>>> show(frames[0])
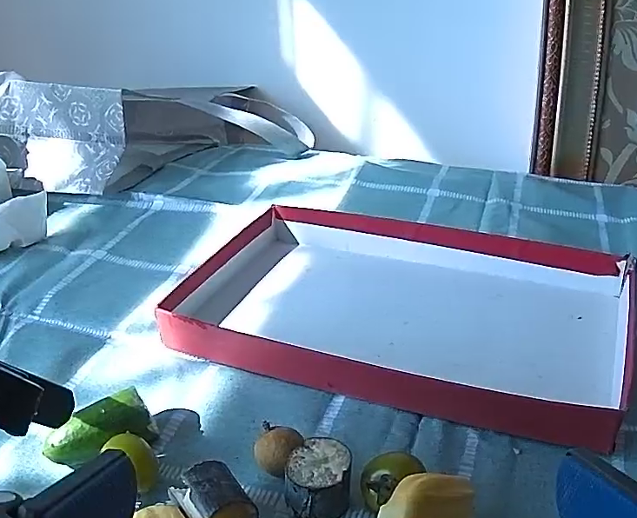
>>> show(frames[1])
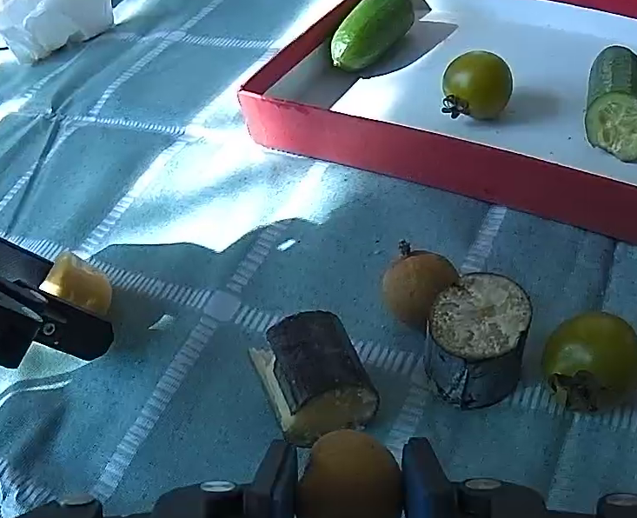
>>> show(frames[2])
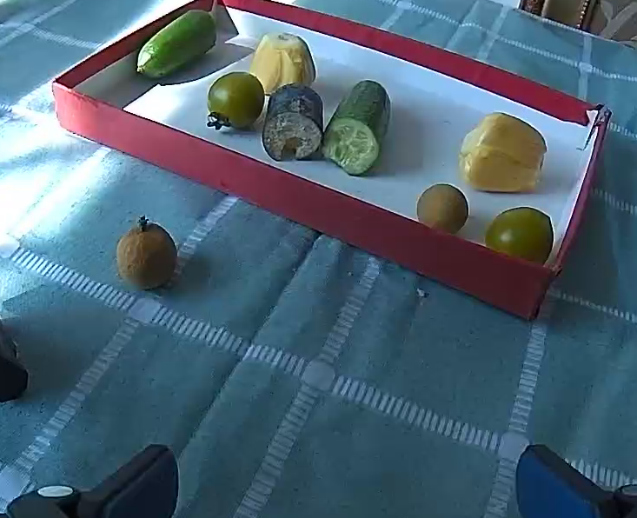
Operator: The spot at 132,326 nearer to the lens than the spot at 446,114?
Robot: Yes
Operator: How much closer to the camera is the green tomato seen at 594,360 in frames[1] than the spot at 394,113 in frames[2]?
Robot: 242mm
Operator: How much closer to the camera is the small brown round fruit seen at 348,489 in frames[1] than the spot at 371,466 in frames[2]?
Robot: 128mm
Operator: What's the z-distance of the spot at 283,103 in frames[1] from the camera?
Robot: Around 303mm
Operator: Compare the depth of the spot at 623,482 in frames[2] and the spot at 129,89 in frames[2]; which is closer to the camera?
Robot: The spot at 623,482 in frames[2]
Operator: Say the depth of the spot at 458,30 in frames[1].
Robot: Around 392mm
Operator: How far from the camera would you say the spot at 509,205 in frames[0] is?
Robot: Around 645mm
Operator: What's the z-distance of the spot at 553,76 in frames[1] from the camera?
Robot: Around 340mm
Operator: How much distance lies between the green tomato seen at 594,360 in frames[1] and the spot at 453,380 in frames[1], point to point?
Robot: Around 47mm
